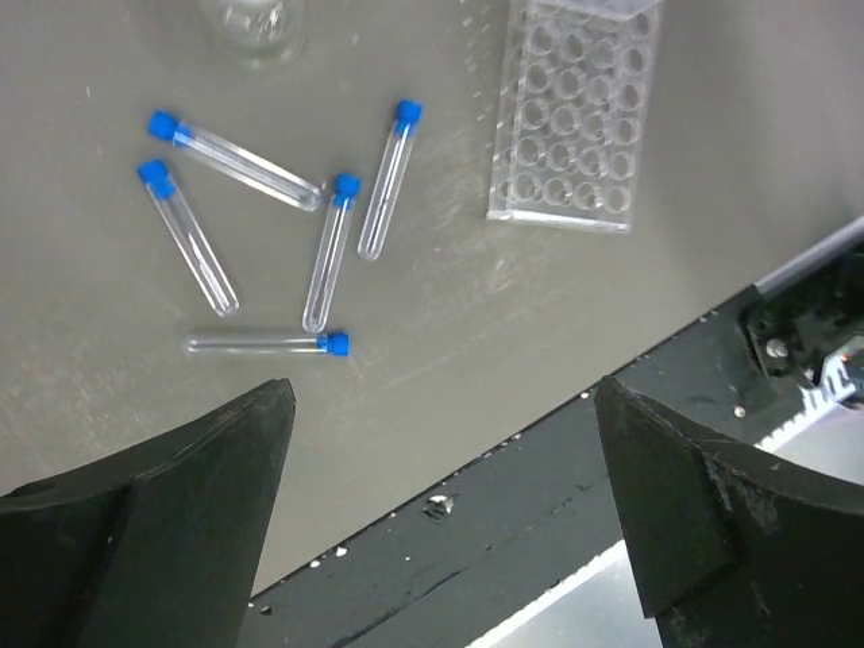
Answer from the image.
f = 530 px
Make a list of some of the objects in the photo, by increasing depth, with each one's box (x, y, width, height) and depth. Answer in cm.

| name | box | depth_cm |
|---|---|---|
| clear glass beaker | [198, 0, 107, 68] | 26.7 |
| test tube with blue cap | [148, 111, 175, 101] | 27.0 |
| test tube with blue cap | [138, 159, 101, 158] | 27.3 |
| clear plastic tube rack | [487, 0, 176, 232] | 28.6 |
| test tube with blue cap | [358, 100, 65, 161] | 29.2 |
| test tube with blue cap | [302, 173, 58, 160] | 29.4 |
| test tube with blue cap | [185, 329, 166, 29] | 29.4 |

